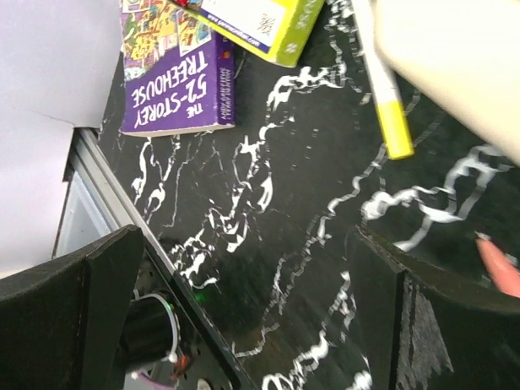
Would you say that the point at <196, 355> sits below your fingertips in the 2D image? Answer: yes
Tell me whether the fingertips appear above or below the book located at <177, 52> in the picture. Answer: below
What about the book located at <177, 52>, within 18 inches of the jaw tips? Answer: yes
